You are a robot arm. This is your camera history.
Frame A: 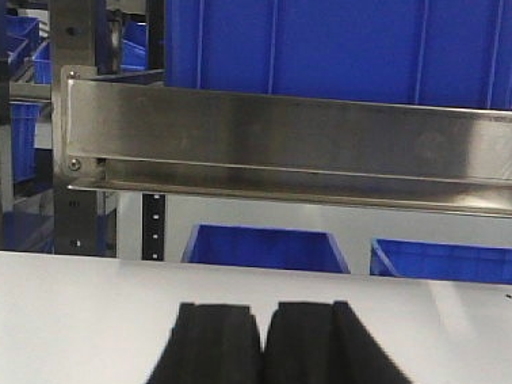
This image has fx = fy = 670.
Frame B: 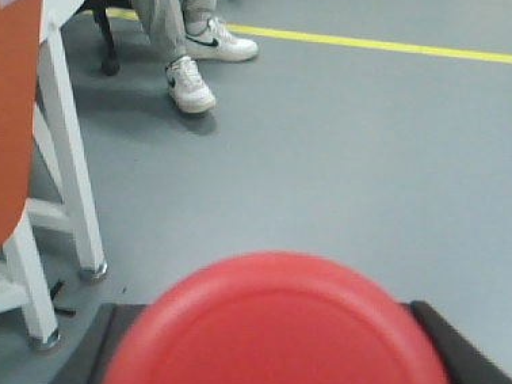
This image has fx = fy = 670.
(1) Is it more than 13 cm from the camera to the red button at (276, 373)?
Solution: no
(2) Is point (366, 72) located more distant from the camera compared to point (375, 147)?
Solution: yes
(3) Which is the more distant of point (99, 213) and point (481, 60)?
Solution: point (481, 60)
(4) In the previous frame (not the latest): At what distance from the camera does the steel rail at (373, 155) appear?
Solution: ~62.5 cm
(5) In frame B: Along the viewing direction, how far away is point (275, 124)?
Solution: ~204.3 cm
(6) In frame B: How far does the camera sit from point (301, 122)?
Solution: ~204.7 cm
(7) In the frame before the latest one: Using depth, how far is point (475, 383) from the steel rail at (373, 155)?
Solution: ~21.8 cm
